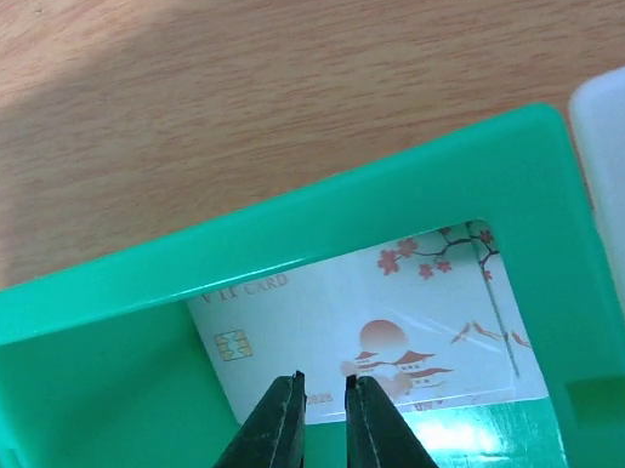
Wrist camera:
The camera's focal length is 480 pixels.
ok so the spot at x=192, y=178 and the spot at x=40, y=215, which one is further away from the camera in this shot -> The spot at x=40, y=215
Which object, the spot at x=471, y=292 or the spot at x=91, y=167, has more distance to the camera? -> The spot at x=91, y=167
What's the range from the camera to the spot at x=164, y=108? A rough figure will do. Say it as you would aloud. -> Sixteen centimetres
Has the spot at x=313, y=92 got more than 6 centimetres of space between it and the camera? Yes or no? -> Yes
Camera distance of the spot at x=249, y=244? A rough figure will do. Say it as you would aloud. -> Seven centimetres
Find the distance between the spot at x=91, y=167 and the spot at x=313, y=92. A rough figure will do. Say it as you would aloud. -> Nine centimetres
